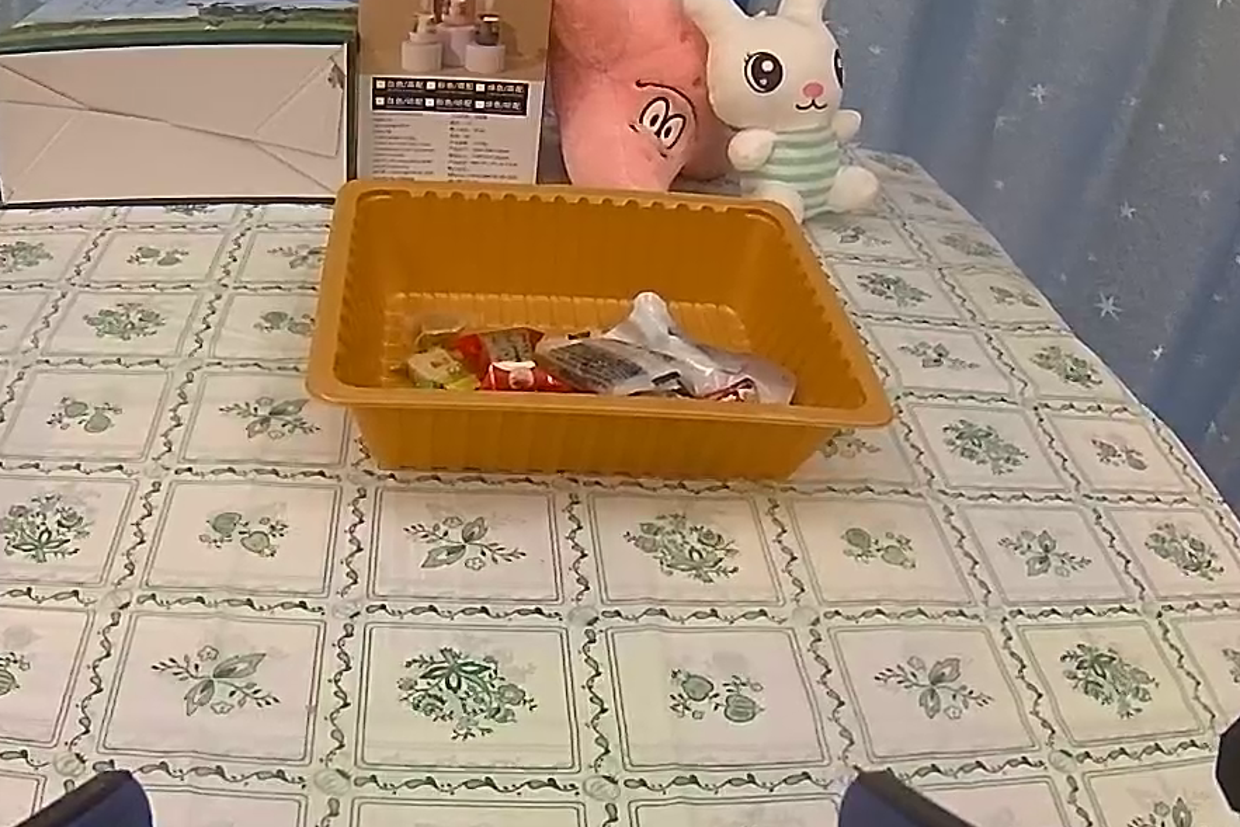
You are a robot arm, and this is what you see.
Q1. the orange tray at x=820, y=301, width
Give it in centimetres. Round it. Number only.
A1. 27

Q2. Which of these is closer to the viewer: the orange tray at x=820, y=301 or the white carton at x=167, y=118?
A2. orange tray

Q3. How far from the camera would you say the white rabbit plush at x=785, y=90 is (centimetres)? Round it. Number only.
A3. 67

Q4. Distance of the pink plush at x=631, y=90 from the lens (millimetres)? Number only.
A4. 705

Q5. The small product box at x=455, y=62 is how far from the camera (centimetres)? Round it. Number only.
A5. 68

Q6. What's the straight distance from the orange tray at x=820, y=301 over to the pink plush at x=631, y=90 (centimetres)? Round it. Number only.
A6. 27

